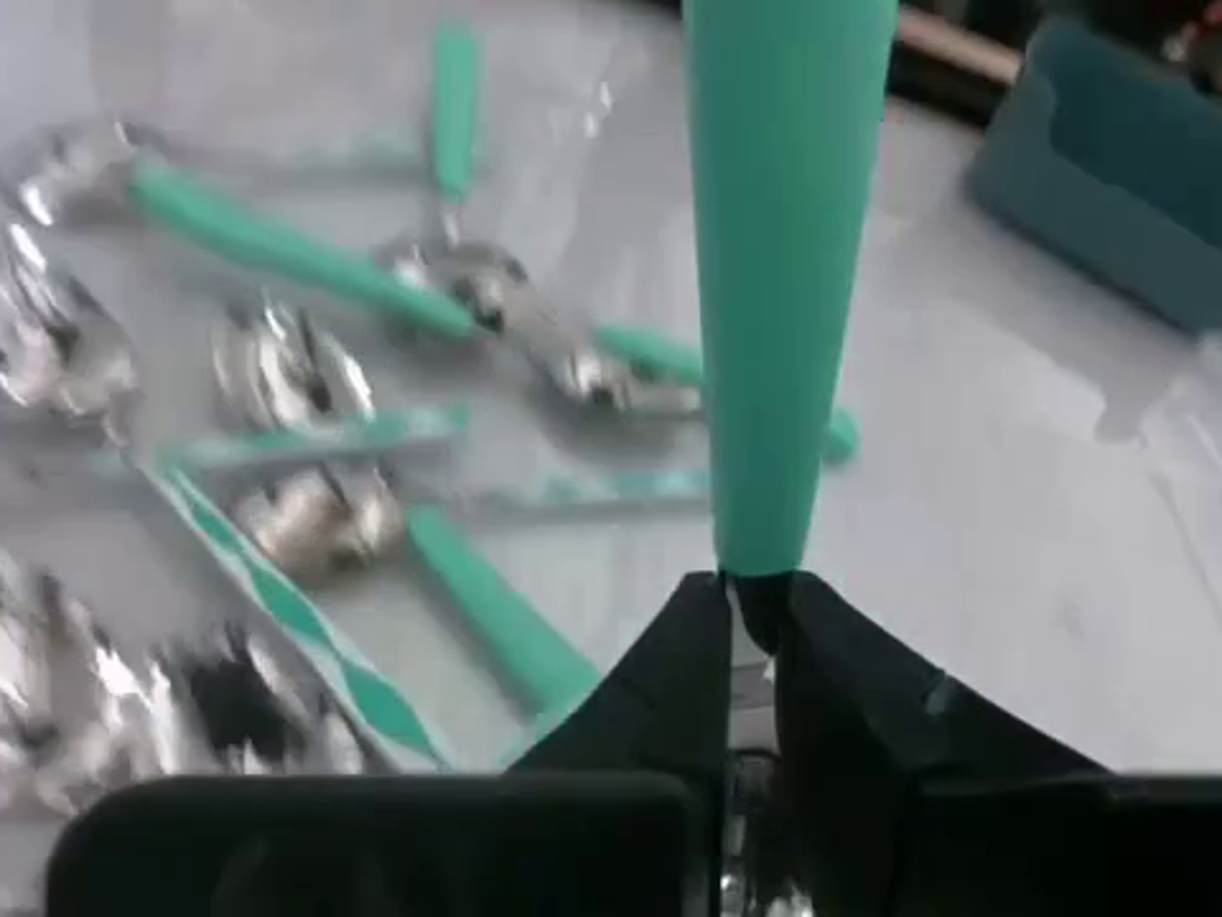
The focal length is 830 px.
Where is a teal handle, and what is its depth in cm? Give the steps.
Position in the image: (204, 215)
Opposite edges: (129, 180), (462, 335)
Size in pixels = √((462 − 129)² + (335 − 180)²) = 367 px
True size ≈ 12.8 cm
Distance from the camera = focal length × true size / size in pixels = 830 × 12.8 / 367 = 28.9 cm
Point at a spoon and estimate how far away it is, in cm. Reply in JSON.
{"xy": [11, 686], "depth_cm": 16.6}
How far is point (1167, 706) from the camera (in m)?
0.288
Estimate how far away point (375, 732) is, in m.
0.185
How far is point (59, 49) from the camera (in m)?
0.318
